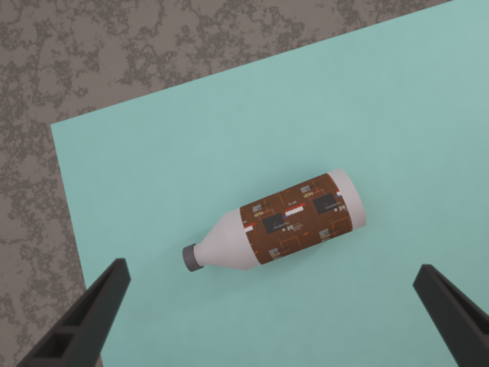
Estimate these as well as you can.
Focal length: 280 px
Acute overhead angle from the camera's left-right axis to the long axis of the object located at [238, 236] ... 22°
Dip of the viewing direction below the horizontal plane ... 83°
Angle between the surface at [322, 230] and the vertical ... 57°
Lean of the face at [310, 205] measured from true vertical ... 73°
